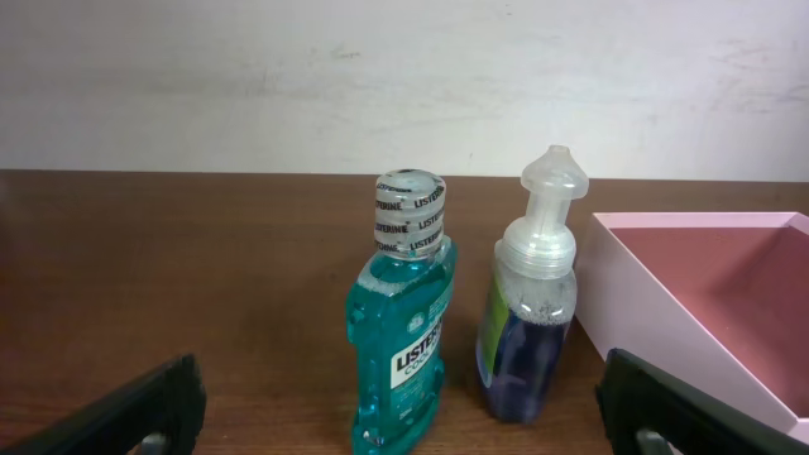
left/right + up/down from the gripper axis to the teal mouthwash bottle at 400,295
The gripper should go 0.2 centimeters to the left and 3.4 centimeters down.
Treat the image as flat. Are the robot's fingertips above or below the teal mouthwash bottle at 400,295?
In the image, the robot's fingertips are below the teal mouthwash bottle at 400,295.
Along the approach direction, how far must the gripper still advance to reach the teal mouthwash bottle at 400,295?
7.9 centimeters in the pointing direction.
